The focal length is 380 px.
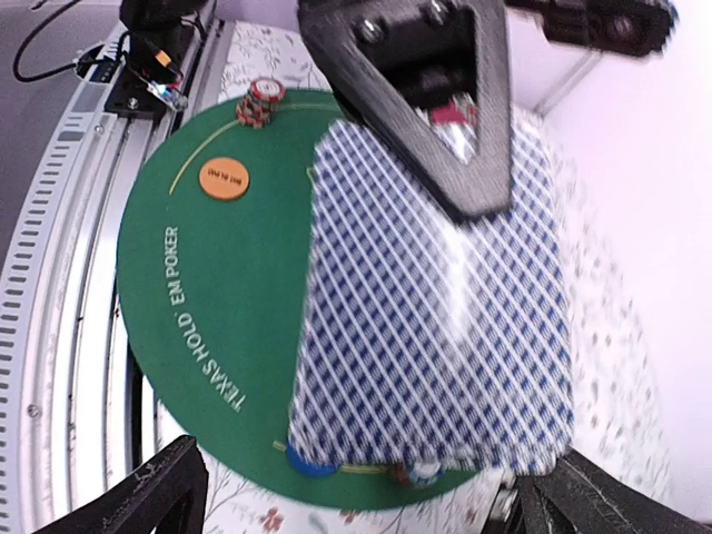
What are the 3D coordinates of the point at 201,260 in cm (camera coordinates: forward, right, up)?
(30.1, -13.1, 0.3)

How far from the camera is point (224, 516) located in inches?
8.70

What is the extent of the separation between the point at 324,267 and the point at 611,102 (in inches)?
31.89

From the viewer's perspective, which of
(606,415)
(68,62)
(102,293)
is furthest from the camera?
(606,415)

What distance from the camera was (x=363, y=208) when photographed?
0.094m

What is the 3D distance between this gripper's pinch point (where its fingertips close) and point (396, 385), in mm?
30

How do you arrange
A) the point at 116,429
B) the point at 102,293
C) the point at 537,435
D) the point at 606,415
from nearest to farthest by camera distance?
the point at 537,435 < the point at 116,429 < the point at 102,293 < the point at 606,415

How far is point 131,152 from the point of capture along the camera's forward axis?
31.7 centimetres

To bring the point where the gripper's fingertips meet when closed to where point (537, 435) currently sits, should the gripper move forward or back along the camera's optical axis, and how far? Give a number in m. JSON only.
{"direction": "back", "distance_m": 0.023}

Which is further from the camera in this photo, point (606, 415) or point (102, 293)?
point (606, 415)

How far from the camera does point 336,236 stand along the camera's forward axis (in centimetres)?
9.3

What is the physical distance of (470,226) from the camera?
0.293ft

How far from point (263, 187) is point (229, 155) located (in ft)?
0.169

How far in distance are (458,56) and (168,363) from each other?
268mm

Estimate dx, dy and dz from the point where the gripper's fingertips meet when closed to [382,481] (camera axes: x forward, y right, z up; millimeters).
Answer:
(183, 18, -125)

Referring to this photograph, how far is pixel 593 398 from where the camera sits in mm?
418

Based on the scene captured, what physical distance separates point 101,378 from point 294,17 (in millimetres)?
568

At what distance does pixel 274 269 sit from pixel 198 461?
0.786 feet

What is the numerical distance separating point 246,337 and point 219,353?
25 mm

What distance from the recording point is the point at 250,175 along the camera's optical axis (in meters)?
0.358

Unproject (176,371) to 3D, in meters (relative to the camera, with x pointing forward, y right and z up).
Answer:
(0.254, -0.136, -0.079)

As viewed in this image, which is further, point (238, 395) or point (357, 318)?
point (238, 395)

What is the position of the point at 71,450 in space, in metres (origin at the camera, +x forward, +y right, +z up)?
(0.195, -0.205, -0.133)

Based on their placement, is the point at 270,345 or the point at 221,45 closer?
the point at 270,345

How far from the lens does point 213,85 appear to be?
1.311 feet

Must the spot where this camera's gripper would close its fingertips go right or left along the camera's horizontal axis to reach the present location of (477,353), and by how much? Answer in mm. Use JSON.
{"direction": "right", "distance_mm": 25}

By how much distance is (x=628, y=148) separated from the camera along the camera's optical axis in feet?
1.916
